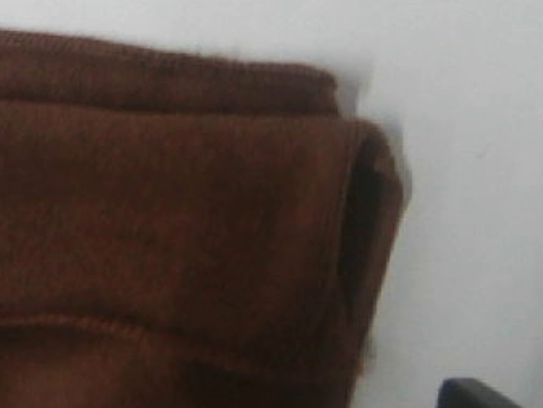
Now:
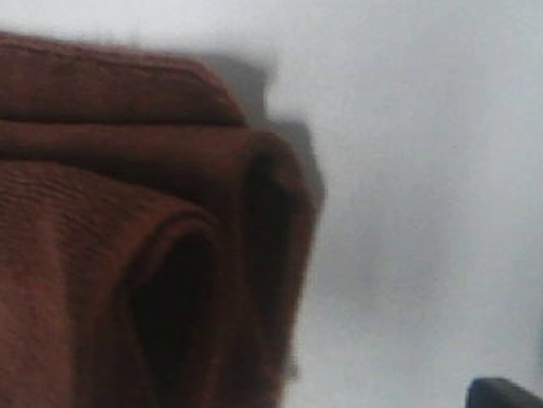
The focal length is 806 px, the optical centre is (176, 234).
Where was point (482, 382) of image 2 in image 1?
on the gripper
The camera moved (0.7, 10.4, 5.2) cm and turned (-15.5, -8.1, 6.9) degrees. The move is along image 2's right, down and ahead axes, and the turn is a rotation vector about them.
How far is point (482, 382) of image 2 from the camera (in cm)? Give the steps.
Match in image 1: it moves with the camera, so can't triangulate
Depth ~ 11.6 cm
